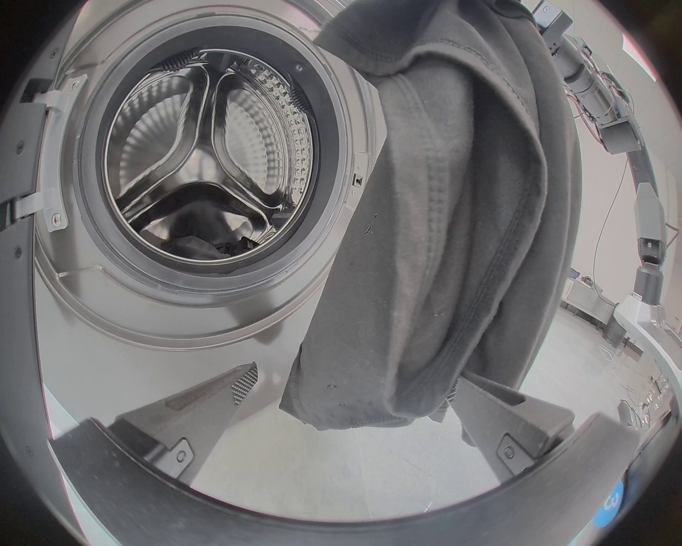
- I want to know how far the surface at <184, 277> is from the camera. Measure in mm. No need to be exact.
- 156 millimetres
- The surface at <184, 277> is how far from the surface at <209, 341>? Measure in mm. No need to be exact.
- 86 millimetres
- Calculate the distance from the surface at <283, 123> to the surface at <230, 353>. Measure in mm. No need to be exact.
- 544 millimetres
